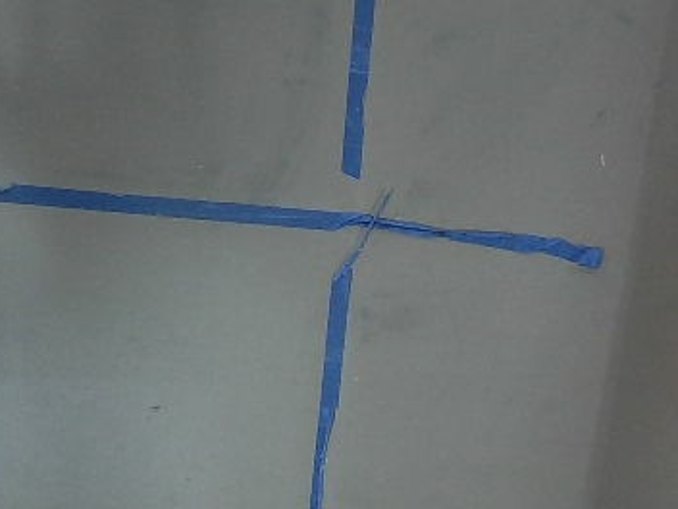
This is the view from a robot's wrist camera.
From where the picture was taken, the surface at (191, 174) is about 45.9 cm away.
The depth of the surface at (561, 133) is 45.6 cm.
Straight-line distance, the surface at (445, 498) to the surface at (619, 249): 16.3 cm.
The scene depth at the surface at (619, 249) is 46.6 cm.
The vector from the surface at (395, 469) to the surface at (638, 45) has a length of 25.4 cm.
The camera sees the surface at (638, 45) at a depth of 45.0 cm.
The surface at (395, 469) is at a depth of 48.4 cm.
